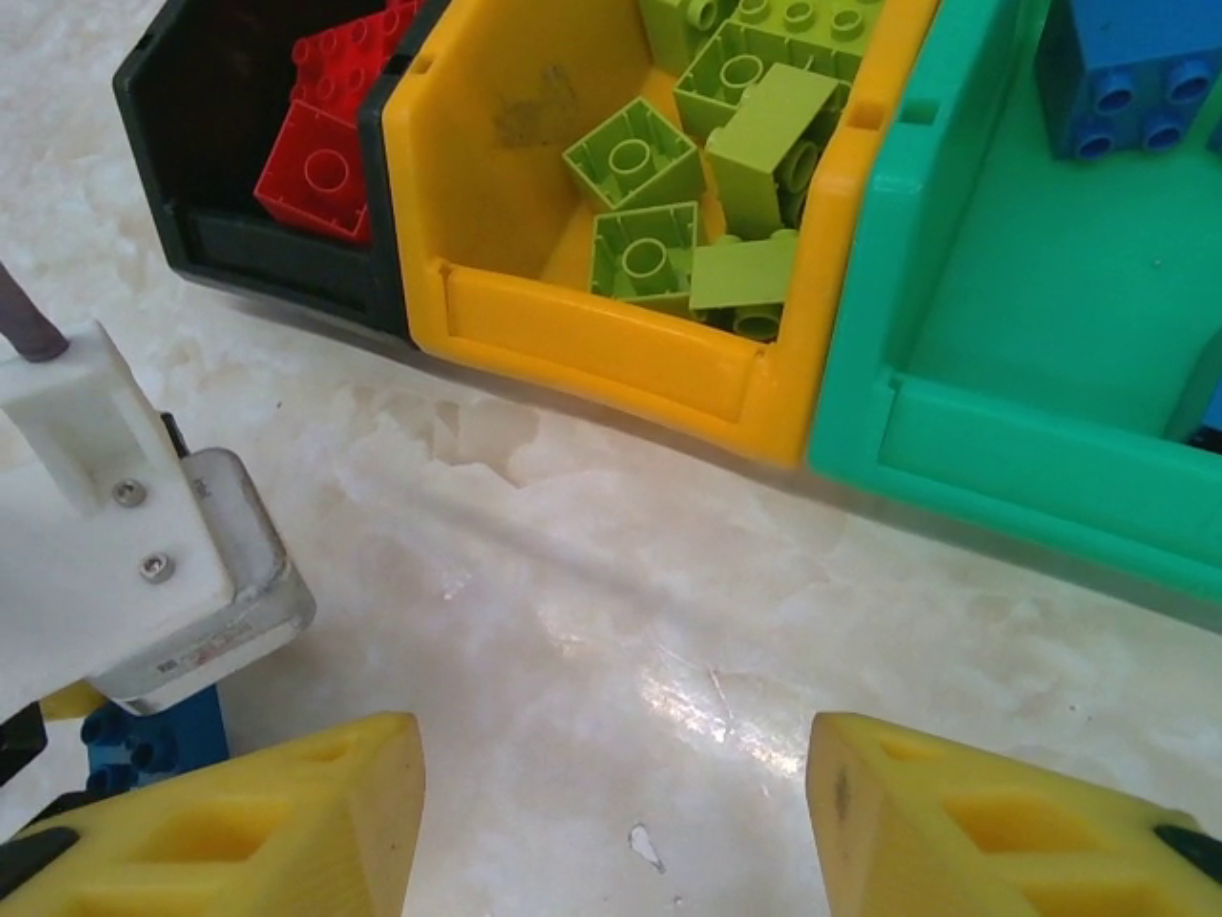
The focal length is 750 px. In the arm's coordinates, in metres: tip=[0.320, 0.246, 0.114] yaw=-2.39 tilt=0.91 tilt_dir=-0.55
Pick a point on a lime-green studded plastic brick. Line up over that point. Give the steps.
Lime-green studded plastic brick: at (634, 163)
Going straight down, the gripper lands at: (749, 773)
Error right in the picture ≈ -0.018 m
Error up in the picture ≈ 0.180 m
Picture right, in the arm's axes = (cos(yaw), sin(yaw)) = (cos(-2.39), sin(-2.39)) = (-0.731, -0.683)
Picture up, in the arm's axes = (-sin(yaw), cos(yaw)) = (0.683, -0.731)
Move = error right · picture right + error up · picture up = -0.018 · (-0.731, -0.683) + 0.180 · (0.683, -0.731) = (0.136, -0.119) m
Target = tip + move = (0.320, 0.246) + (0.136, -0.119) = (0.456, 0.127) m
Distance to move = √(0.136² + (-0.119)²) = 0.181 m
Lined up before moving (within 0.02 m)? 0.181 ≥ 0.02, so no
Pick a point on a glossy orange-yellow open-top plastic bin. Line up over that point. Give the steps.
Glossy orange-yellow open-top plastic bin: at (510, 81)
Going straight down, the gripper lands at: (749, 773)
Error right in the picture ≈ -0.043 m
Error up in the picture ≈ 0.180 m
Picture right, in the arm's axes = (cos(yaw), sin(yaw)) = (cos(-2.39), sin(-2.39)) = (-0.731, -0.683)
Picture up, in the arm's axes = (-sin(yaw), cos(yaw)) = (0.683, -0.731)
Move = error right · picture right + error up · picture up = -0.043 · (-0.731, -0.683) + 0.180 · (0.683, -0.731) = (0.154, -0.102) m
Target = tip + move = (0.320, 0.246) + (0.154, -0.102) = (0.474, 0.144) m
Distance to move = √(0.154² + (-0.102)²) = 0.185 m
Lined up before moving (within 0.02 m)? 0.185 ≥ 0.02, so no
